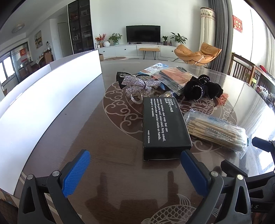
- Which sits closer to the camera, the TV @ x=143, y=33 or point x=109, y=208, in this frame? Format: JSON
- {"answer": "point x=109, y=208"}
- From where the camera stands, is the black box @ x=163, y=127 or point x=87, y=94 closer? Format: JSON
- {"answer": "black box @ x=163, y=127"}
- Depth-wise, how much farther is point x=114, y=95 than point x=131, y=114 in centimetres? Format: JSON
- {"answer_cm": 5.3}
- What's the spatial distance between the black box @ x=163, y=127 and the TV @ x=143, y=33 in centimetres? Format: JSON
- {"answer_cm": 304.4}
